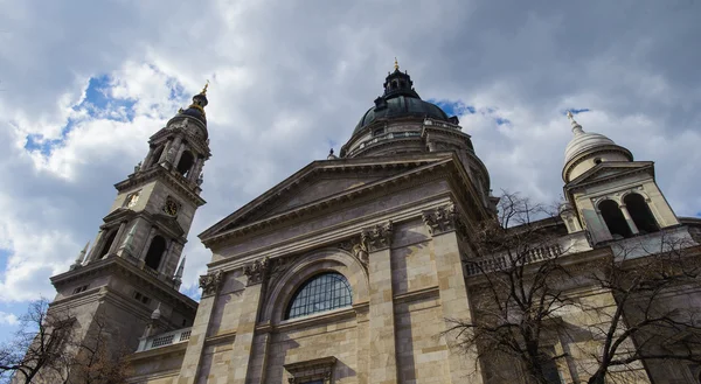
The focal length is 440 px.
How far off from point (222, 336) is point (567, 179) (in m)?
24.2

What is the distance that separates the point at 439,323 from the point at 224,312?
1185 cm

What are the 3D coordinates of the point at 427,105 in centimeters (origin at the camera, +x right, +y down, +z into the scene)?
(823, -930, 4750)

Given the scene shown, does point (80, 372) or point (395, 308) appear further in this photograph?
point (80, 372)

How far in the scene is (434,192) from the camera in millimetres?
20922

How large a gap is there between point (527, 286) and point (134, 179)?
34462 millimetres

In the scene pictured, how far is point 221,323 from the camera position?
22.8 meters

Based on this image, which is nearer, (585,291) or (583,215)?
(585,291)

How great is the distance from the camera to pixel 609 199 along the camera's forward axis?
2484cm

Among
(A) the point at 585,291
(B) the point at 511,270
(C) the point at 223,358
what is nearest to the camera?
(B) the point at 511,270

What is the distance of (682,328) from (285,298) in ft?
54.3

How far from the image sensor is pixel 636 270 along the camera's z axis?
1524cm

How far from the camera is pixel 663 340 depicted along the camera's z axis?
15.4 metres

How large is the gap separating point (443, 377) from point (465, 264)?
16.2 feet

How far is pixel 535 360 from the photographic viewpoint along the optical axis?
11094mm

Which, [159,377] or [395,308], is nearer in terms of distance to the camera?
[395,308]

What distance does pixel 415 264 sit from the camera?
63.4ft

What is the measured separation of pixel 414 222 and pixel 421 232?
76 cm

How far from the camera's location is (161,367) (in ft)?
78.8

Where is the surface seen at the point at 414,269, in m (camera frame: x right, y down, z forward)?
(2.77, 3.35, 19.20)

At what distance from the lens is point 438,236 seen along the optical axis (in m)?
19.2

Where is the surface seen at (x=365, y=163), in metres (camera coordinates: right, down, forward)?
(0.78, -1.49, 23.48)

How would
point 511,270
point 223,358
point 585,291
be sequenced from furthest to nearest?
point 223,358 > point 585,291 > point 511,270
